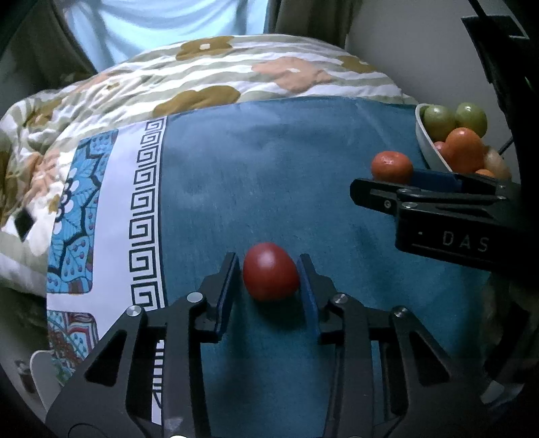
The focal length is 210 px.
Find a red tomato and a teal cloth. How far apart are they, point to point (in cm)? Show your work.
Red tomato: pixel (271, 271), depth ≈ 10.4 cm
Teal cloth: pixel (269, 168), depth ≈ 16.7 cm
Gap in the image plane ≈ 6.5 cm
Depth gap = 16.7 − 10.4 = 6.3 cm
Straight-line distance = √(gap in the image plane² + depth gap²) = √(6.5² + 6.3²) = 9.1 cm
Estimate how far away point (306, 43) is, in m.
0.799
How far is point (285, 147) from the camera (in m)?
0.181
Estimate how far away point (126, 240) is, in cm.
12.7
